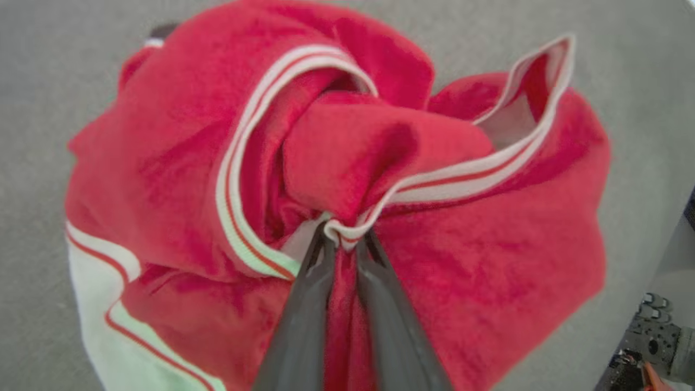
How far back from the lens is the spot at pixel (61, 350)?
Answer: 121 mm from the camera.
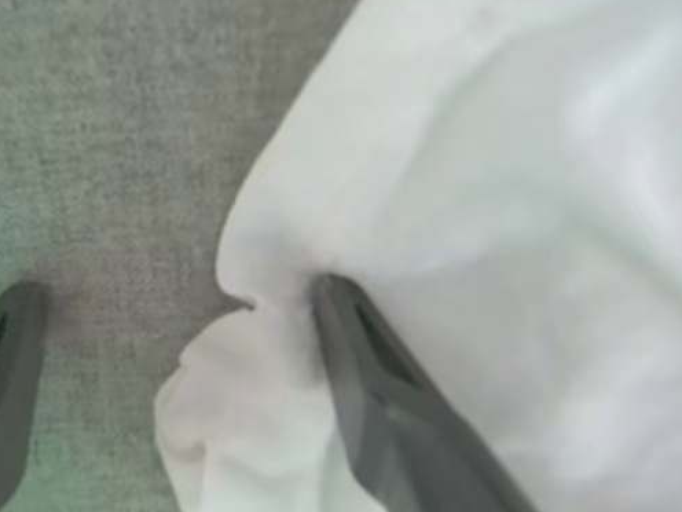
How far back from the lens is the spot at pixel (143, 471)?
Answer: 103 mm from the camera.
